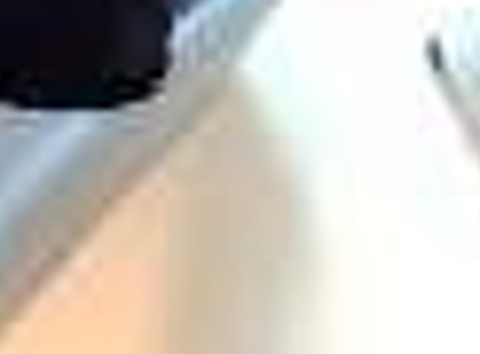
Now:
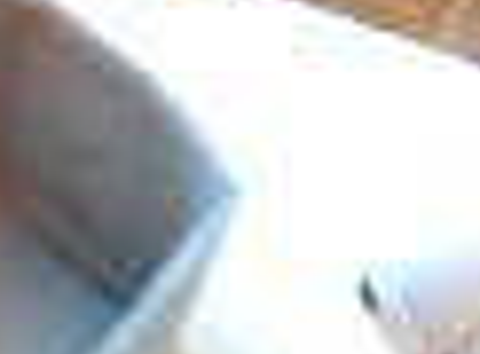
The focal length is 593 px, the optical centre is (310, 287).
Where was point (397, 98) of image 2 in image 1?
out of view
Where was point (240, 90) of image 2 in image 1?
out of view
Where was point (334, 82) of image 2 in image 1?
out of view
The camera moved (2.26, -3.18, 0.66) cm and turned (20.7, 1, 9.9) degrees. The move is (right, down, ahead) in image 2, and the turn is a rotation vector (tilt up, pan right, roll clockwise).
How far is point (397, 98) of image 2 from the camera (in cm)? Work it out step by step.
In image 1: out of view, so can't triangulate
Depth ≈ 49.3 cm
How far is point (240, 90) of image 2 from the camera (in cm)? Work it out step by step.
In image 1: out of view, so can't triangulate
Depth ≈ 44.6 cm
